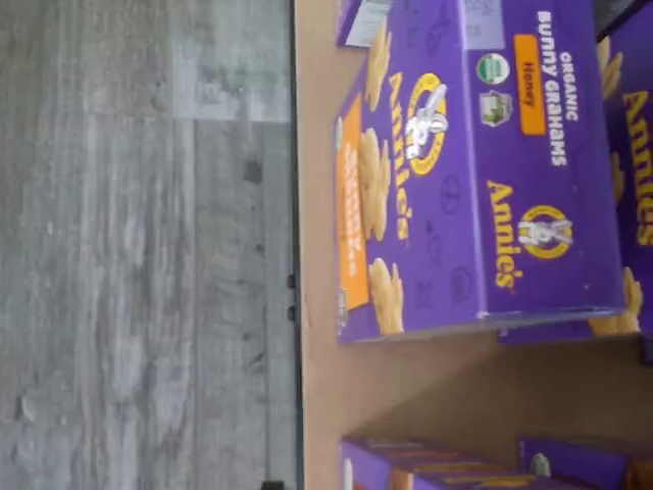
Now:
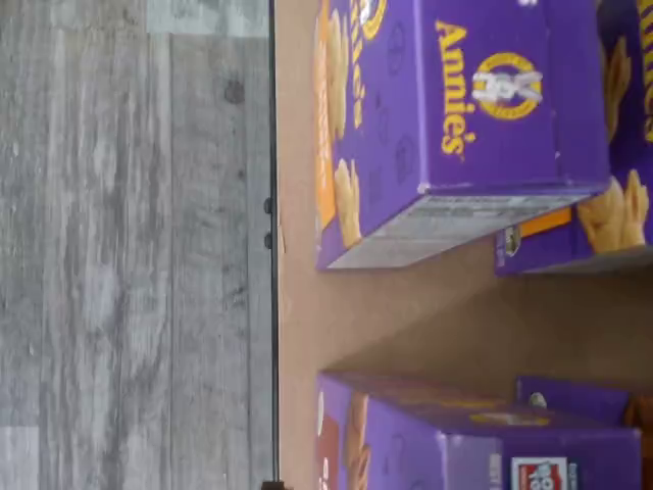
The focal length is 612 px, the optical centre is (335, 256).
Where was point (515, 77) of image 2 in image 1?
[551, 224]
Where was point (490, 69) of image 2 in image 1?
[531, 219]
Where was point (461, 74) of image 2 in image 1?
[509, 222]
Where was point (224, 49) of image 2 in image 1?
[244, 133]
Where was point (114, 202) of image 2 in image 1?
[143, 276]
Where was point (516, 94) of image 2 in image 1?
[553, 238]
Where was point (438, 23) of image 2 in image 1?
[489, 182]
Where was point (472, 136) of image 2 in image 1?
[520, 273]
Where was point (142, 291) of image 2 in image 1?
[168, 360]
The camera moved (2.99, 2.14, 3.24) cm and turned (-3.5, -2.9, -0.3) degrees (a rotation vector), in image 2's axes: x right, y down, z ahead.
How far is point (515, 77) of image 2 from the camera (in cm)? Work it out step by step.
In image 1: (551, 224)
Lens distortion: small
With the camera's turn undone = (551, 224) rotated by (3.5, 2.9, 0.3) degrees = (588, 187)
Shift in y = 187 − 77 = 110 px
Pixels from centre = 187 − 256 = -69 px
Depth = (focal length × move down − pixels from centre × move ahead) ÷ shift = (612 × 2.14 − (-69) × 3.24) ÷ 110 = (1309.68 − (-223.56)) ÷ 110 = 1533.24 ÷ 110 = 13.9 cm
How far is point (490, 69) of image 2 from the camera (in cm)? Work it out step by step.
In image 1: (531, 219)
Lens distortion: small
With the camera's turn undone = (531, 219) rotated by (3.5, 2.9, 0.3) degrees = (567, 181)
Shift in y = 181 − 69 = 112 px
Pixels from centre = 181 − 256 = -75 px
Depth = (focal length × move down − pixels from centre × move ahead) ÷ shift = (612 × 2.14 − (-75) × 3.24) ÷ 112 = (1309.68 − (-243)) ÷ 112 = 1552.68 ÷ 112 = 13.9 cm
